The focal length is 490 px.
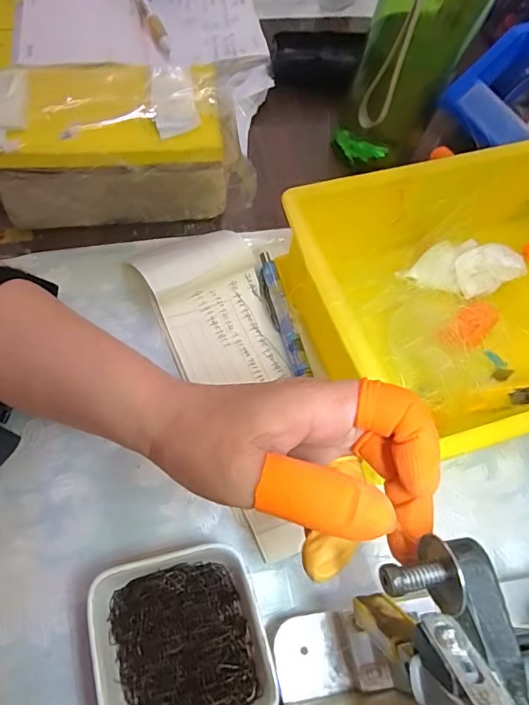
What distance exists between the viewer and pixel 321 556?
0.642 feet

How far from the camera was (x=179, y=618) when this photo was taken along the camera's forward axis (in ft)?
0.770

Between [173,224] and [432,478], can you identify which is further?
[173,224]

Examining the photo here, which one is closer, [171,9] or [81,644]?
[81,644]

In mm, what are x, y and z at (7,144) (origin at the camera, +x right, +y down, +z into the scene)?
(-157, -126, 277)

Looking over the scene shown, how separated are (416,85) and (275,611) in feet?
1.216

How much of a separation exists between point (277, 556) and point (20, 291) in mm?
199

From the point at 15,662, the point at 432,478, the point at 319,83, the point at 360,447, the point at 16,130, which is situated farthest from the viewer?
the point at 319,83

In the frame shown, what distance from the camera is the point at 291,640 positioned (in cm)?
24.3

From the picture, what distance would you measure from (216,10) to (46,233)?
321 millimetres

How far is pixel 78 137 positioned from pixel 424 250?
0.805 ft

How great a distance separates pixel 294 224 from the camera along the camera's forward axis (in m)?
0.297

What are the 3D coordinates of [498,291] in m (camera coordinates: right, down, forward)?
(0.162, -0.044, 0.378)

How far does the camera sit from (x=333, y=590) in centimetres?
27.6

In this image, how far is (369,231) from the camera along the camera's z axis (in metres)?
0.337

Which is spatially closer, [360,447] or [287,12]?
[360,447]

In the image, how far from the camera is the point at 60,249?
34.9 cm

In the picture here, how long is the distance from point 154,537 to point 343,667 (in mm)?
113

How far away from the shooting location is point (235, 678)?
229mm

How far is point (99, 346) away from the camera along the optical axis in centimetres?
22.2

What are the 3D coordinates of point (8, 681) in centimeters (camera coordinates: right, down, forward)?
(-12.9, 16.5, 22.9)

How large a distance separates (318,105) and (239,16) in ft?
0.479

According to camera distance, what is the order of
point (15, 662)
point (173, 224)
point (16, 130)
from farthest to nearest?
point (173, 224), point (16, 130), point (15, 662)
